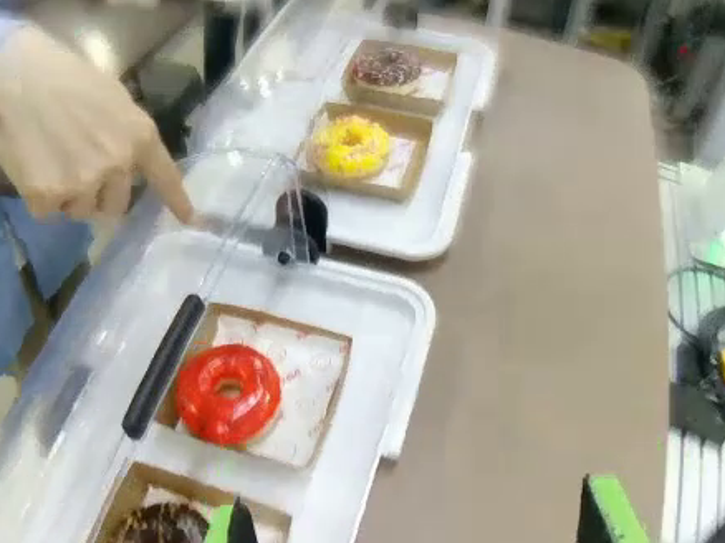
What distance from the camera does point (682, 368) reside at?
70.6cm

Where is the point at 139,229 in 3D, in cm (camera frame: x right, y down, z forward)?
(-17.0, -3.4, 43.8)

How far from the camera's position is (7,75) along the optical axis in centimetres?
29.1

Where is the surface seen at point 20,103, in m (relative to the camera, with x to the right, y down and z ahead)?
(-0.192, -0.099, 0.294)

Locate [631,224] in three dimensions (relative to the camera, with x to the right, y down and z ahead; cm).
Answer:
(32.8, -6.3, 68.5)

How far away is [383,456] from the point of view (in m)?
0.474

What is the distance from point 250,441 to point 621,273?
1.430 feet

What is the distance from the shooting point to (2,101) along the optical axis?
0.954ft

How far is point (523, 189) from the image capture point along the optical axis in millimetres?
707

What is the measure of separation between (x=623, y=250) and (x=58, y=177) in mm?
589

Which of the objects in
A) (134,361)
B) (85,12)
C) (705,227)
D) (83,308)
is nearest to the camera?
(134,361)

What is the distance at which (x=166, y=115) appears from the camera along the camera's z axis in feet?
5.094

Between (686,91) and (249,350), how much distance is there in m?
2.354

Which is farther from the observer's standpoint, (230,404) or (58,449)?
(230,404)

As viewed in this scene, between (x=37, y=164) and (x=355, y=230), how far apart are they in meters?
0.357

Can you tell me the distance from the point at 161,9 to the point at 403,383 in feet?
1.588

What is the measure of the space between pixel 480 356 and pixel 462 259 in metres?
0.120

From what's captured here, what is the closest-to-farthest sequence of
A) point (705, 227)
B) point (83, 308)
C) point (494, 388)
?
point (83, 308)
point (494, 388)
point (705, 227)

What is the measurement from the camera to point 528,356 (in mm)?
561

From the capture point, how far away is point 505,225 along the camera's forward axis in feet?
2.189

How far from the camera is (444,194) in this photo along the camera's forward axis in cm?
67.5

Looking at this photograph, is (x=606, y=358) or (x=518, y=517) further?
(x=606, y=358)

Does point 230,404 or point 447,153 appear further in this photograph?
point 447,153
